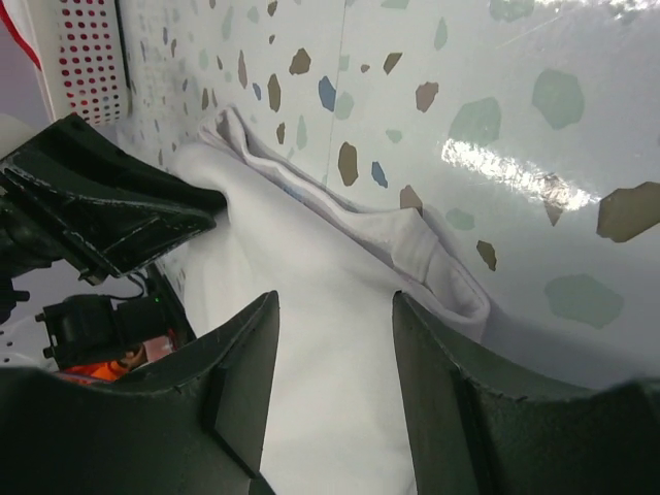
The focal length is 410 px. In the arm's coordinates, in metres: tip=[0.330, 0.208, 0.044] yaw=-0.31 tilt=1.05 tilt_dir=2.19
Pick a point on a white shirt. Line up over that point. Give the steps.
White shirt: at (310, 259)
Spot straight below the gripper: (383, 287)
Offset right in the picture: about -0.042 m
Offset up in the picture: about 0.001 m
Picture right, in the arm's axes = (cos(yaw), sin(yaw)) = (cos(-0.31), sin(-0.31)) = (0.952, -0.305)
Picture up, in the arm's axes = (-sin(yaw), cos(yaw)) = (0.305, 0.952)
Move = offset right * picture right + offset up * picture up = -0.042 * (0.952, -0.305) + 0.001 * (0.305, 0.952) = (-0.040, 0.014) m
Target = tip + move = (0.330, 0.208) + (-0.040, 0.014) = (0.290, 0.222) m
Distance to move = sqrt((-0.040)^2 + 0.014^2) = 0.042 m
Lined up to begin with (within 0.02 m)? 0.042 >= 0.02, so no
